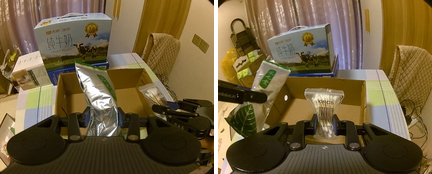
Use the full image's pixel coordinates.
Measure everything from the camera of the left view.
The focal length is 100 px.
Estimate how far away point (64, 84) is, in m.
0.365
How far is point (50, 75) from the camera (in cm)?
39.5
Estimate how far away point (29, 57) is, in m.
0.375
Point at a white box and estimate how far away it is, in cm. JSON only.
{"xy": [29, 72], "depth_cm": 34.8}
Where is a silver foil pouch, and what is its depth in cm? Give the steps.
Location: (99, 96)
Edges: (86, 100), (115, 96)
Size in the image = sqrt((115 - 86)^2 + (100 - 96)^2) = 29 px
True size ≈ 4.1 cm
Distance from the camera = focal length * true size / size in the image = 100 * 4.1 / 29 = 14.1 cm
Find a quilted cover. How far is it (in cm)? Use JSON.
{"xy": [160, 53], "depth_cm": 67.3}
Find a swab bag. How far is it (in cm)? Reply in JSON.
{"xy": [153, 95], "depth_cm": 21.1}
